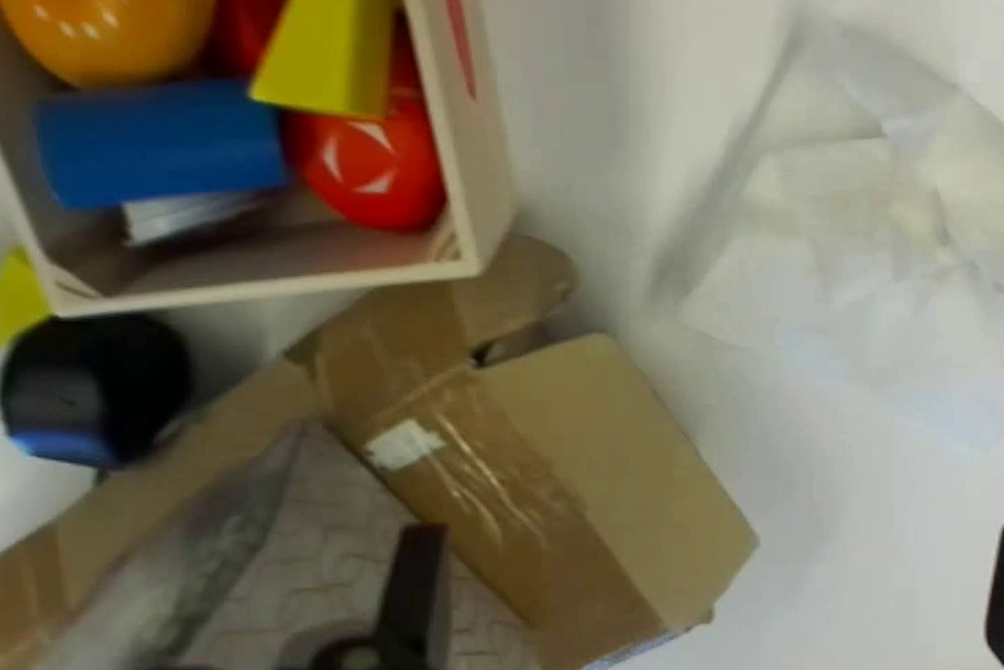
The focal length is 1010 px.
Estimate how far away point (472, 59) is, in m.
0.274
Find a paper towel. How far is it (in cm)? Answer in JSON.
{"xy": [904, 240], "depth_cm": 30.3}
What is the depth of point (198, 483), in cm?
33.6
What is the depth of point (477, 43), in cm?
27.9
